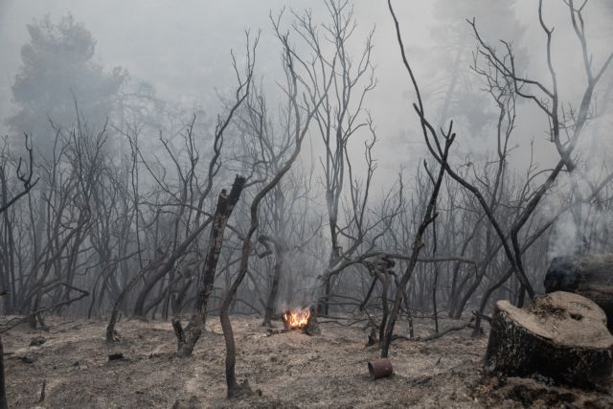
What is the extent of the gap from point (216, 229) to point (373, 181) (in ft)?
90.2

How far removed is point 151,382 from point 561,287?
13.6ft

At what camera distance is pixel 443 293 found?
12.8 m

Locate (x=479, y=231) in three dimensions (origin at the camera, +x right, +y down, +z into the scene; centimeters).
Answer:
(447, 69, 1009)

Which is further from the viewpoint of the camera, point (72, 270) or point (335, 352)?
point (72, 270)

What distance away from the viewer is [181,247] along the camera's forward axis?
21.6 feet

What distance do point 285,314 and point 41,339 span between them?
3.25 meters

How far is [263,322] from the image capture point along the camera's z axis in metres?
6.39

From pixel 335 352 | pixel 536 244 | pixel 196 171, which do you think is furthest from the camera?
pixel 196 171

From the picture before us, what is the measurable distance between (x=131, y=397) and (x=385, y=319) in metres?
2.60

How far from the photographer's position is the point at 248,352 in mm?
4539

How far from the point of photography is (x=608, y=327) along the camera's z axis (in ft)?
12.0

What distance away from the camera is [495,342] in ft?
8.87

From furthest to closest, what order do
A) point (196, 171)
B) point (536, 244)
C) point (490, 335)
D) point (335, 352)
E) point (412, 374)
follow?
point (196, 171) > point (536, 244) > point (335, 352) > point (412, 374) > point (490, 335)

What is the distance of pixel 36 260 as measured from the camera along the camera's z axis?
26.2ft

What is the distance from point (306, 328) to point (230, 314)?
3.99 metres

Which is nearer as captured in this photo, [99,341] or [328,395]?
[328,395]

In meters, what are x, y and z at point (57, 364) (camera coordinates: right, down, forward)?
(-2.67, 1.72, 4.20)

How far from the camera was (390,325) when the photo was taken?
3584mm

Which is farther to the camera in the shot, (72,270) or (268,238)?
(72,270)

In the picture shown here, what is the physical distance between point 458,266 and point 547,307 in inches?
183

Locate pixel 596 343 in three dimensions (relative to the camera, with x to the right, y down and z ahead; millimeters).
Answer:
(1809, 867, 2436)

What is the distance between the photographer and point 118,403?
317cm
